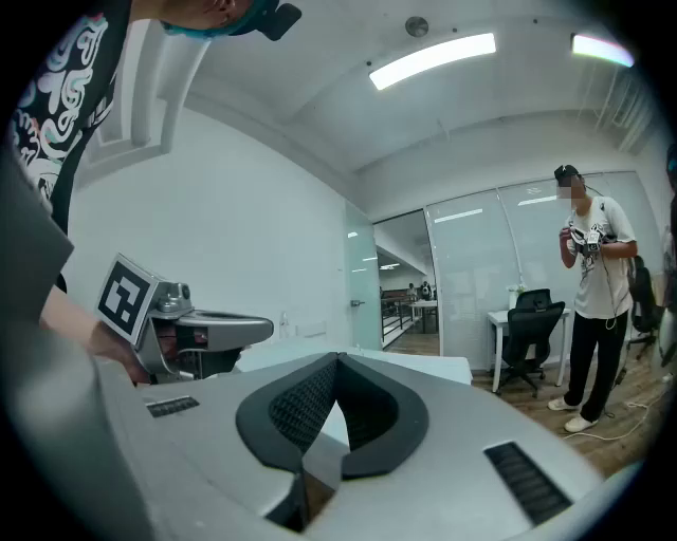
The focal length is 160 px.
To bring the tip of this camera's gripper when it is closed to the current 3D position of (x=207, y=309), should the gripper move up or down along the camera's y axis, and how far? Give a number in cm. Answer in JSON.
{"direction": "down", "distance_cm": 18.3}

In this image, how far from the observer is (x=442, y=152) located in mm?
1949

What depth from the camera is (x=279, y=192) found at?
1333 millimetres

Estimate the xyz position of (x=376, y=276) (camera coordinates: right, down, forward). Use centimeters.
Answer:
(56.5, 8.8, 242.0)

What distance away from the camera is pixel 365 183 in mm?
2787

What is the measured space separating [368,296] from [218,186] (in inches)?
80.47

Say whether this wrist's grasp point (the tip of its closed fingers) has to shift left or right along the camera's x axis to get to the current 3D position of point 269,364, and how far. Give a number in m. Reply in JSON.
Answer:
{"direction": "left", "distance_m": 0.339}

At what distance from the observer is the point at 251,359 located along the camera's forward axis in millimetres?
718

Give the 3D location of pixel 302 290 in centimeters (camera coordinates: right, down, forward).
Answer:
(-33.1, 17.3, 139.3)

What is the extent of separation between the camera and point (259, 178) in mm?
1183

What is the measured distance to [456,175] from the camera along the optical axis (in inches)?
72.72

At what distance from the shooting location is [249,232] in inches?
42.64

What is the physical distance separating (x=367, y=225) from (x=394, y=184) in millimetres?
891

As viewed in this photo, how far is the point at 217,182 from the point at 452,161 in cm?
298.5

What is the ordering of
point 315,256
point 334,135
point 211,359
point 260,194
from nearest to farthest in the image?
point 211,359, point 260,194, point 315,256, point 334,135

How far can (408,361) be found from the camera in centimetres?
65.5

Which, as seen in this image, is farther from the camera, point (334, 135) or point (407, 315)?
point (407, 315)

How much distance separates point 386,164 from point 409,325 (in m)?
3.926

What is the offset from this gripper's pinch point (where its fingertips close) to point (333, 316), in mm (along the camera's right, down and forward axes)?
(-51, 429, 1531)

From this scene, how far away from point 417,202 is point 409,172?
1.905 ft

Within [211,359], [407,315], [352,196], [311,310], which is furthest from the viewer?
[407,315]

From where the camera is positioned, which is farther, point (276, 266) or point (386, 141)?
point (386, 141)

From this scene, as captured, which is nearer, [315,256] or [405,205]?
[315,256]

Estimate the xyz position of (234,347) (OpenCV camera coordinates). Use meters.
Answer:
(-0.108, 0.079, 0.138)

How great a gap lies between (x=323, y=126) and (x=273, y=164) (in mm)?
1189

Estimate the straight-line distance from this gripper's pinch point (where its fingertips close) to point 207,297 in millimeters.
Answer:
1074

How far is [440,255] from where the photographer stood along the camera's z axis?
77.16 inches
